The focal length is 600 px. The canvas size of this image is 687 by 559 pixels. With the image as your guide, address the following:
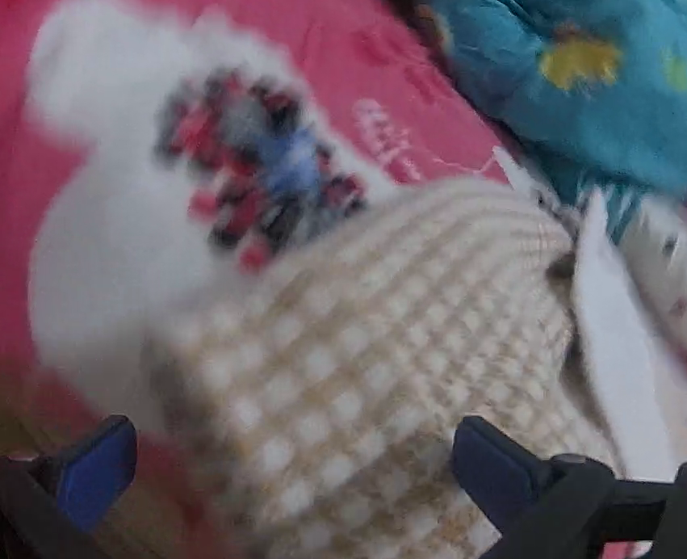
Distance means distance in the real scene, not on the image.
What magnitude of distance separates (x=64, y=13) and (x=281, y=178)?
112 millimetres

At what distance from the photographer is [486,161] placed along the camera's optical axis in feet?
1.869

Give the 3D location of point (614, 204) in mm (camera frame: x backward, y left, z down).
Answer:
(-680, -327, -90)

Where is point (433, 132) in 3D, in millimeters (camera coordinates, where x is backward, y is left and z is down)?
(-500, -77, -122)

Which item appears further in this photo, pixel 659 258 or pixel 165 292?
pixel 659 258

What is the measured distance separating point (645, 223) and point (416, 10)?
14.81 inches

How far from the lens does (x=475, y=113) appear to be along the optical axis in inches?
26.74

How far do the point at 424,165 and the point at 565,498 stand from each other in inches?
14.00

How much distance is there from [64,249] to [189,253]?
4.1 cm

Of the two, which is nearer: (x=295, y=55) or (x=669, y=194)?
(x=295, y=55)

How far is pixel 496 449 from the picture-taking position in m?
0.121

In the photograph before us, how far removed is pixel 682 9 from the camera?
71.0 cm

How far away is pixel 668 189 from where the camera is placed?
70.6 centimetres

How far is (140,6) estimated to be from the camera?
25.0cm

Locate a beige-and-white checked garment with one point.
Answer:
[356, 371]

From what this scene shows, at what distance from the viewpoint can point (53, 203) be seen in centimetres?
17.9

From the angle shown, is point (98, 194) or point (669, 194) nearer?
point (98, 194)

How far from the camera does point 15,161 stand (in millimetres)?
176
